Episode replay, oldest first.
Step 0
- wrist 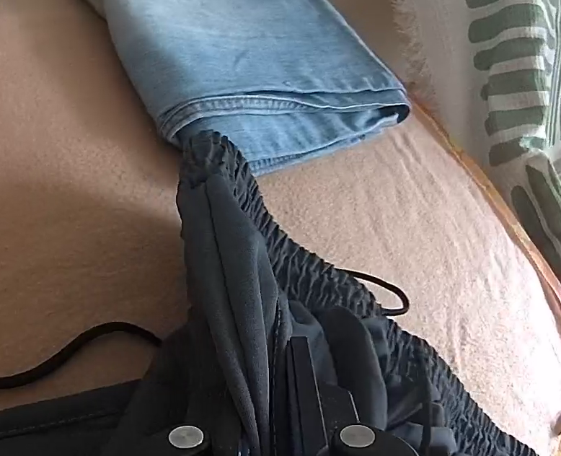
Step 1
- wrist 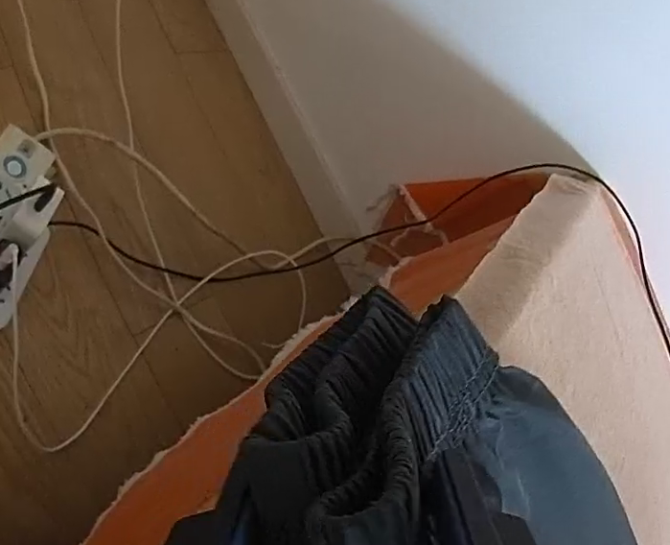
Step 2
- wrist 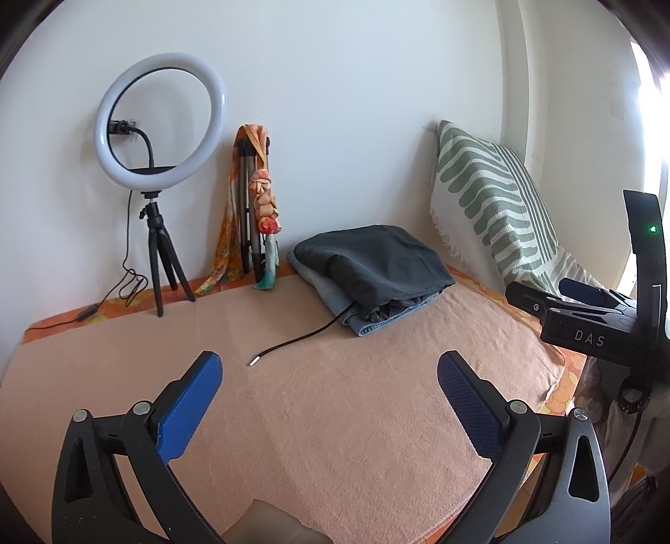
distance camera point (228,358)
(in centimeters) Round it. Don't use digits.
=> thirty-five centimetres
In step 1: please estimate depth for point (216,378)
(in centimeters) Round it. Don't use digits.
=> fifty-six centimetres
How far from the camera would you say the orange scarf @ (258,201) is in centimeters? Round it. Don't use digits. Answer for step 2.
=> forty-five centimetres
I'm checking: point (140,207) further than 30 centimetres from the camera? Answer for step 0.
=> nope
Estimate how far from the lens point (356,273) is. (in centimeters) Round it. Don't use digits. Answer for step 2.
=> forty-two centimetres
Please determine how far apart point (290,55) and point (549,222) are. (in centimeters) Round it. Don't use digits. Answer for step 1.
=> forty-eight centimetres
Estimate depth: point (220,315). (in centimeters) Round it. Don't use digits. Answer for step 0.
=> eleven centimetres
